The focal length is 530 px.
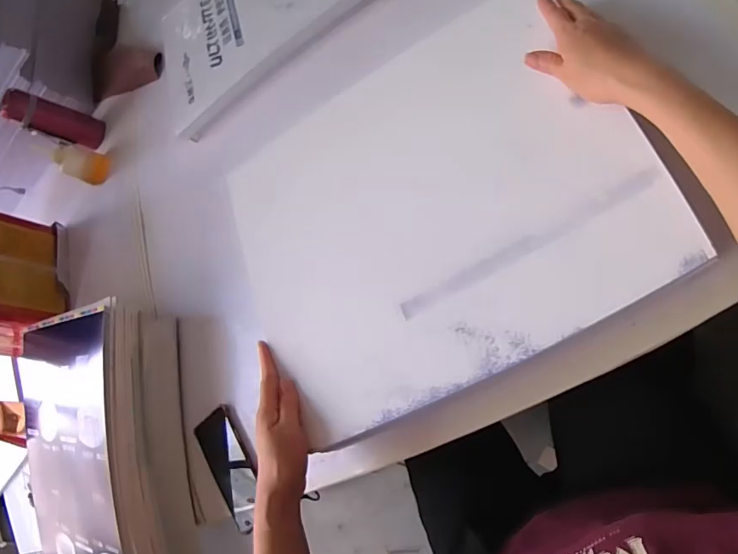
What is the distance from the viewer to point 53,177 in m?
1.145

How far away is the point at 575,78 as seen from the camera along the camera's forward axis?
38.8 cm

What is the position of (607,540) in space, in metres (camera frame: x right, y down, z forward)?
(0.143, 0.172, 0.277)

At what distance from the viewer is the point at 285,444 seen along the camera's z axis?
1.598ft

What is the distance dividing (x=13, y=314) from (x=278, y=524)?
0.735 metres

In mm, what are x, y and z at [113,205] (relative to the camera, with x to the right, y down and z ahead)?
(-501, -127, 923)

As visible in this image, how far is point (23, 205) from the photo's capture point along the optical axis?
3.975 feet

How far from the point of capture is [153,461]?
0.681m

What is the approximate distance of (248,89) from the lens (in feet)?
2.464

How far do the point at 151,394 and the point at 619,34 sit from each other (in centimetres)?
73.5

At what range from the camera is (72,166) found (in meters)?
0.921

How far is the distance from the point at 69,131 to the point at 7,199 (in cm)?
48.5

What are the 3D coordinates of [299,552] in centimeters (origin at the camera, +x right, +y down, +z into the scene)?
(-7.8, 27.0, 46.4)

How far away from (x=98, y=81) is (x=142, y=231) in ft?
1.590

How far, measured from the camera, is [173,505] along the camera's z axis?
680mm

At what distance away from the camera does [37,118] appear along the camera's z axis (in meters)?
0.859
